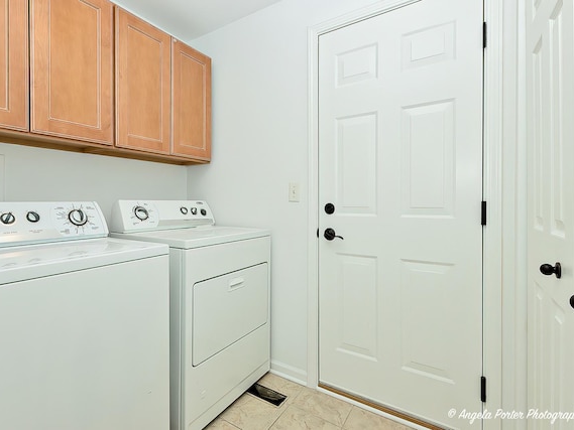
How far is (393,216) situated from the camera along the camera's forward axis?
5.16ft

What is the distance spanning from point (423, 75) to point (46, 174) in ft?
6.64

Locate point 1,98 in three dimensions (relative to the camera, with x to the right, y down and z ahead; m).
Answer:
(-1.15, -0.47, 1.14)

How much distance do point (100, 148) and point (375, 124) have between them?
58.7 inches

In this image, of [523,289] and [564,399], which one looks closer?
[564,399]

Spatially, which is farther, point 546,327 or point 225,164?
point 225,164

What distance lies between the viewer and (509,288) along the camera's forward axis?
133 cm

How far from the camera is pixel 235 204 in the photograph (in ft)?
6.89

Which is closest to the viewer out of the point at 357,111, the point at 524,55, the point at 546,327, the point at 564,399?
the point at 564,399

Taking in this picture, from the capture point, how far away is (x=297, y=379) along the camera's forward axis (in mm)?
1864

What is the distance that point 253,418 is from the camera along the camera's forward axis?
153 cm

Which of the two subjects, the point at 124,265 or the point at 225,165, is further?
the point at 225,165

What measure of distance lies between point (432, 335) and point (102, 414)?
1449 millimetres

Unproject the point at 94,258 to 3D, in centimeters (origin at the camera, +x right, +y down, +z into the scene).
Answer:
(-67, 15, 99)

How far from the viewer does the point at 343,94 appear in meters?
1.69

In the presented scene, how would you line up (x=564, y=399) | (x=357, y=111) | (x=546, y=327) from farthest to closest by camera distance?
(x=357, y=111)
(x=546, y=327)
(x=564, y=399)

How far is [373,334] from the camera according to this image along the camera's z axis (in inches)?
64.7

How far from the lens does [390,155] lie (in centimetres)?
157

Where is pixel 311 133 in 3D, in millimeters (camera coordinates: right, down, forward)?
(139, -484, 1774)

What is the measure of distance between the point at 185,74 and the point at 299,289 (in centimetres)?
159

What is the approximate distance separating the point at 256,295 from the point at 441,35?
165 cm

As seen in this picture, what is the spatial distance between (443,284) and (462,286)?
0.26 feet

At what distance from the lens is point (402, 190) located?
1.55 meters
